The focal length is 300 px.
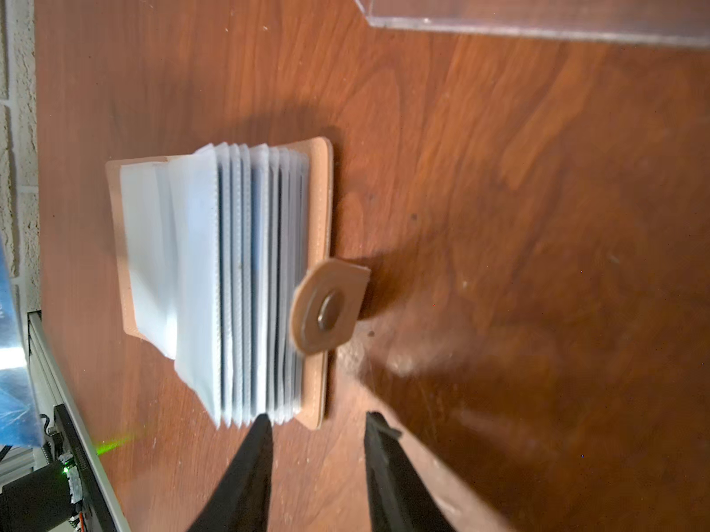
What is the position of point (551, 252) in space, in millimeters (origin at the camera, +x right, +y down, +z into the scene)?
(45, -3, 75)

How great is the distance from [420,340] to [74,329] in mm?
416

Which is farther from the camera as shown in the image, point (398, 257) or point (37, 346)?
point (37, 346)

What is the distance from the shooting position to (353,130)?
0.321 ft

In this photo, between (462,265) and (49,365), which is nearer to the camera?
(462,265)

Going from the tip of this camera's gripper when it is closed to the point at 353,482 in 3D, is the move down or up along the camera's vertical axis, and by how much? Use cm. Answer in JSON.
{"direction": "down", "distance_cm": 2.6}

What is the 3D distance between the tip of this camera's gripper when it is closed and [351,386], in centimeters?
1.8

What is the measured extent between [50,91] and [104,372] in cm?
29.7

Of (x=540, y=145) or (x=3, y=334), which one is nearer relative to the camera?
(x=540, y=145)

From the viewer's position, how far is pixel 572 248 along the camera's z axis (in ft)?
0.240

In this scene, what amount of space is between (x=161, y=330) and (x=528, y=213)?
163 millimetres

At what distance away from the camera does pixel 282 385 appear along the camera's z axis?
0.107m

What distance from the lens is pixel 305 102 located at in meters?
0.107

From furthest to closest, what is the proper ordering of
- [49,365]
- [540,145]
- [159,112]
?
1. [49,365]
2. [159,112]
3. [540,145]

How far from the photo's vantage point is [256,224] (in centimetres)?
9.6

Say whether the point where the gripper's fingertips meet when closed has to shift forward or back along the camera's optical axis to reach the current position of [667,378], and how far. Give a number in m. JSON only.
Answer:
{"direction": "back", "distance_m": 0.027}

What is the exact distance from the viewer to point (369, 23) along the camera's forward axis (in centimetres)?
9.1

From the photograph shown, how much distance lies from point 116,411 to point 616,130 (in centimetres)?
36.5

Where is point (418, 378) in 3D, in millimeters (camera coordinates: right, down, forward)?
(19, 32, 96)

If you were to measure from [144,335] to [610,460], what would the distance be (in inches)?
7.96

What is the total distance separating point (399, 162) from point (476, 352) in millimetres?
55

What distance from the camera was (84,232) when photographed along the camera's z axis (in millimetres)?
266

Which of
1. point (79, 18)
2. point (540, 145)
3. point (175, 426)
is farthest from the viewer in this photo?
point (79, 18)

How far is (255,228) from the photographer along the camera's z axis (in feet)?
0.314

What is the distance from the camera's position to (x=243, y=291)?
9.8cm

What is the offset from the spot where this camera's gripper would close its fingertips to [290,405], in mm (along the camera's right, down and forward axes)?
(-14, 0, 16)

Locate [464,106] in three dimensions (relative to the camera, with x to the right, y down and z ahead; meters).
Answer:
(0.028, -0.039, 0.081)
